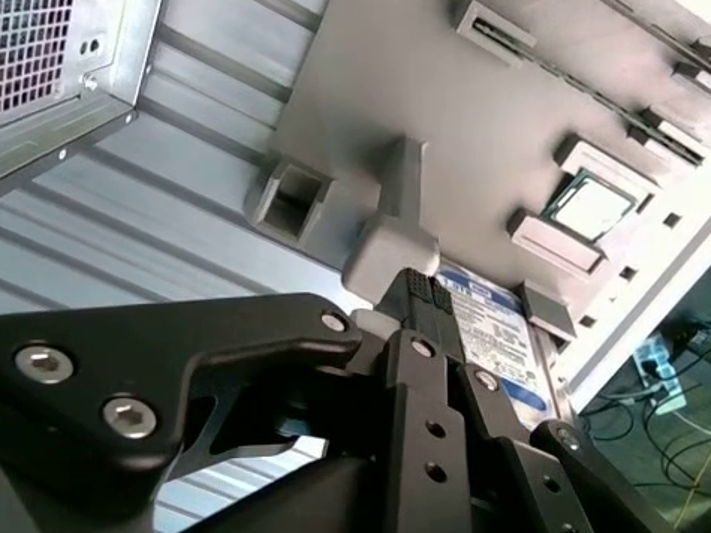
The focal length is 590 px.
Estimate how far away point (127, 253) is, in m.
0.38
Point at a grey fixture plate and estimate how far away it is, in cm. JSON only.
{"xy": [389, 74], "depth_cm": 30.8}
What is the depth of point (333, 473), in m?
0.09
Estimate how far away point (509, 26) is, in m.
0.28
